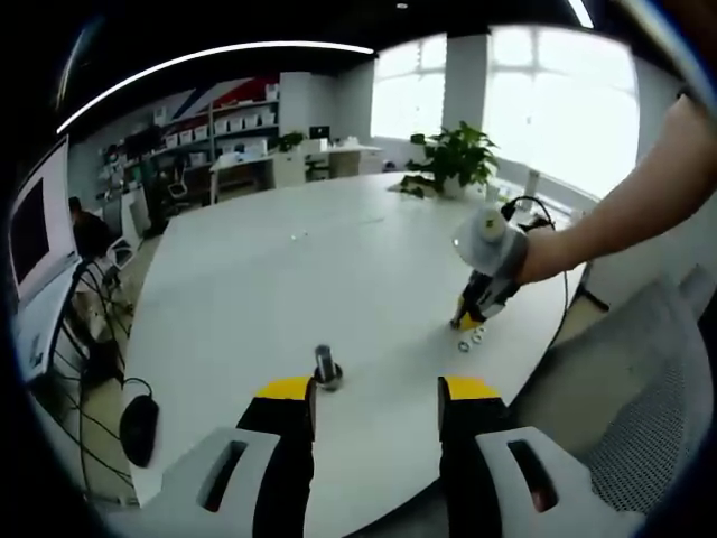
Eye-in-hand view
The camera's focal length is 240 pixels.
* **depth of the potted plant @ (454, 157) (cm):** 87.4
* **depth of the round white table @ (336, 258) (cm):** 53.0
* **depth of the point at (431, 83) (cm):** 261.4
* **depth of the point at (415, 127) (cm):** 322.0
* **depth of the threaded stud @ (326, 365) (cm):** 25.0
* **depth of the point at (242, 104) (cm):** 358.8
